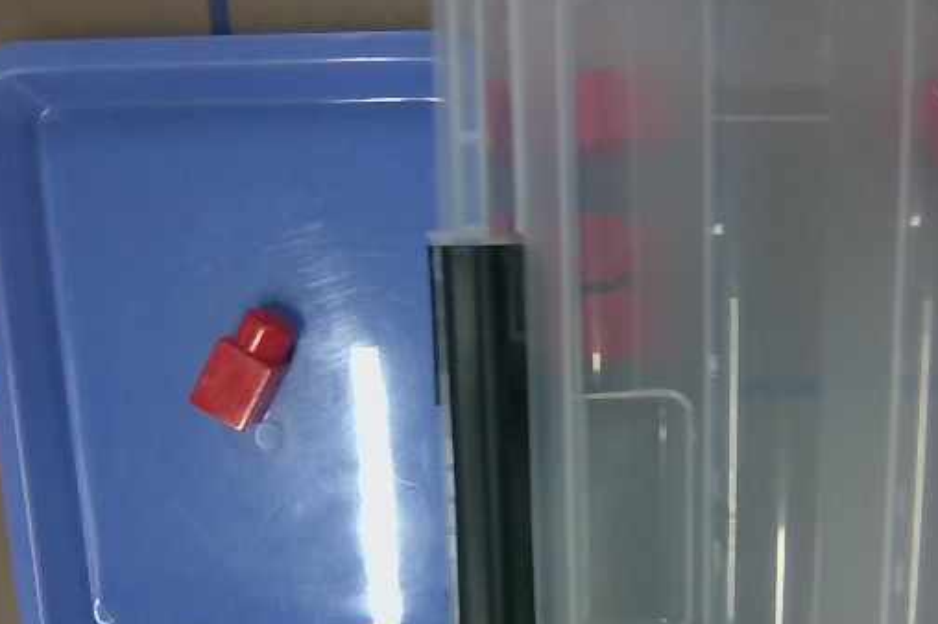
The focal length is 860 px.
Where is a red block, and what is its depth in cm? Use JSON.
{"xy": [248, 364], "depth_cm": 41.8}
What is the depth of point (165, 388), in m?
0.452
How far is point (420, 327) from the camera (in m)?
0.443
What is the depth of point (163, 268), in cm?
44.0
